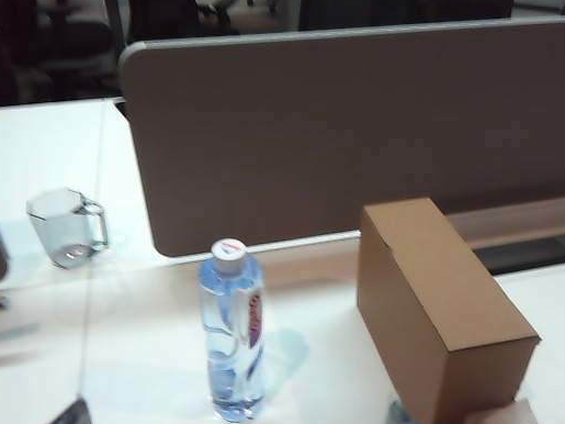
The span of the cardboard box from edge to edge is 24.8 centimeters.
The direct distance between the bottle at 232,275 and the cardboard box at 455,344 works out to 21.3 centimeters.
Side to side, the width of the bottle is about 5.7 centimeters.
